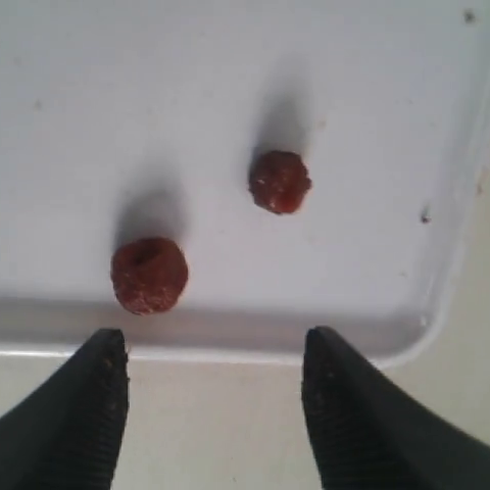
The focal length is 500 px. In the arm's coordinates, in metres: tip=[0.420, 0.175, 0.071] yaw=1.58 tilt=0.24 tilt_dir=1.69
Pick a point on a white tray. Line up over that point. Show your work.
White tray: at (60, 130)
Where the gripper would land: (169, 255)
Gap right in the image ~ -0.036 m
Gap up in the image ~ 0.043 m
Image right, in the arm's axes = (cos(yaw), sin(yaw)) = (cos(1.58), sin(1.58)) = (-0.009, 1.000)
Image up, in the arm's axes = (-sin(yaw), cos(yaw)) = (-1.000, -0.009)
Move = gap right * image right + gap up * image up = -0.036 * (-0.009, 1.000) + 0.043 * (-1.000, -0.009) = (-0.043, -0.036) m
New position = tip + move = (0.420, 0.175) + (-0.043, -0.036) = (0.377, 0.139) m
Distance to move = sqrt((-0.043)**2 + (-0.036)**2) = 0.056 m
Lined up before moving (within 0.02 m)? 0.056 >= 0.02, so no
